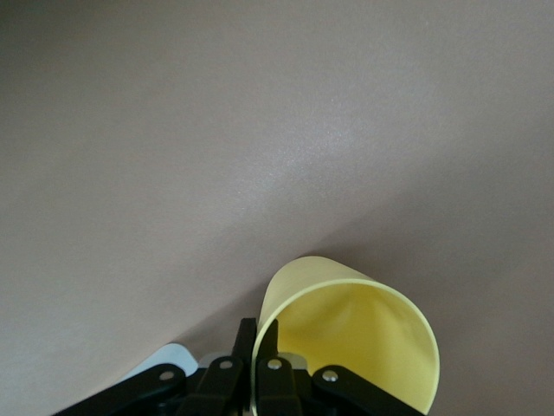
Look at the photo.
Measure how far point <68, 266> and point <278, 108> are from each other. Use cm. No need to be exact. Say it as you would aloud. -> nineteen centimetres
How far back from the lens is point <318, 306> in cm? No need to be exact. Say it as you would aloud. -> twenty-two centimetres
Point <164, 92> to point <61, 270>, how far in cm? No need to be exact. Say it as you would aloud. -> fifteen centimetres
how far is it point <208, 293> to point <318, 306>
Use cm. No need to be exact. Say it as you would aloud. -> eight centimetres
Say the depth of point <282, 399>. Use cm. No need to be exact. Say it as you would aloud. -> nine centimetres
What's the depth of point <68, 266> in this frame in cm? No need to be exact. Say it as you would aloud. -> twenty-four centimetres
